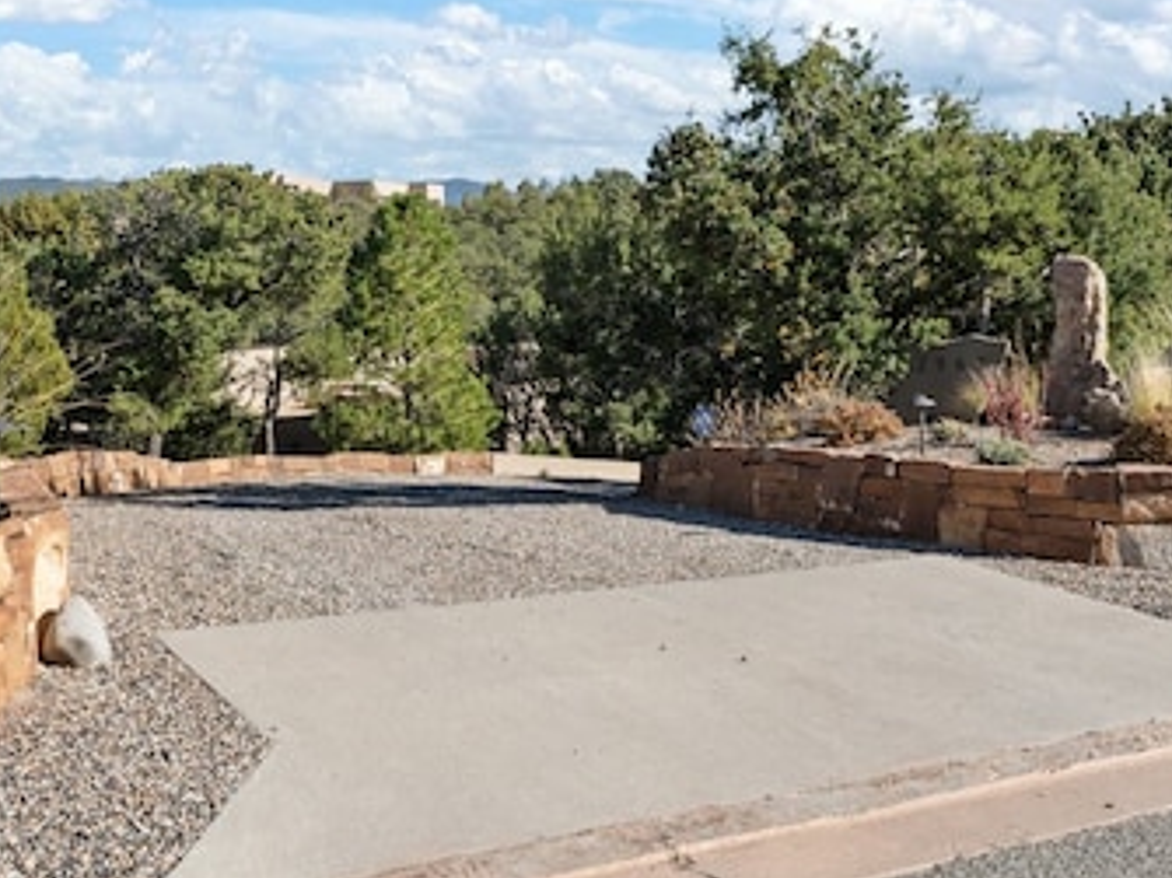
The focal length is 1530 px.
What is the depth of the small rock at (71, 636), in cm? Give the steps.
Edge pixels: (76, 593), (76, 669)
Physical span ≈ 30.4 cm
Apparent span = 669 - 593 = 76 px
Depth = focal length · physical span / apparent span = 1530 · 30.4 / 76 = 612.0 cm
